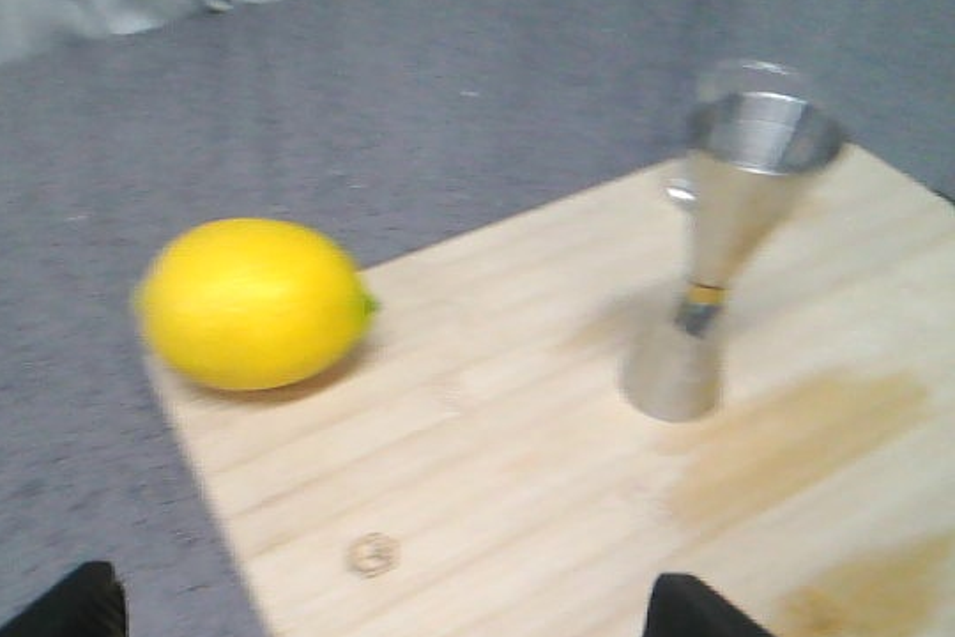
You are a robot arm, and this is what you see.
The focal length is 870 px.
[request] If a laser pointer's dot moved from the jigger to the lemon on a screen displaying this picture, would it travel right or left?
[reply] Left
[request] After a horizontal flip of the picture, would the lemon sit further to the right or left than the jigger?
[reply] Right
